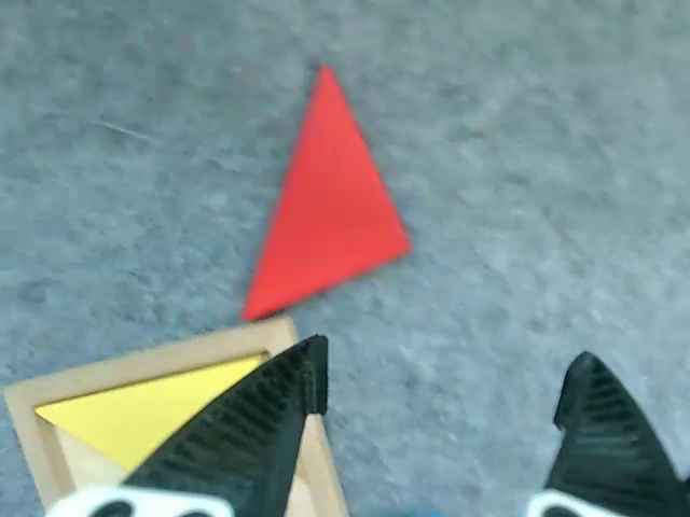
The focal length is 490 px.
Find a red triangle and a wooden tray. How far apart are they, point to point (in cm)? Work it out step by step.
Red triangle: pixel (329, 206), depth ≈ 17.6 cm
Wooden tray: pixel (163, 361), depth ≈ 18.4 cm
Gap across the image ≈ 8.5 cm
Depth gap = 18.4 - 17.6 = 0.8 cm
Straight-line distance = √(gap across the image² + depth gap²) = √(8.5² + 0.8²) = 8.5 cm
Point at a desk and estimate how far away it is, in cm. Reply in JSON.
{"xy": [539, 129], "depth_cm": 16.6}
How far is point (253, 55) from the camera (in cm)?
17.5
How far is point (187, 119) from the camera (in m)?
0.18
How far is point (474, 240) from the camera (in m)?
0.17
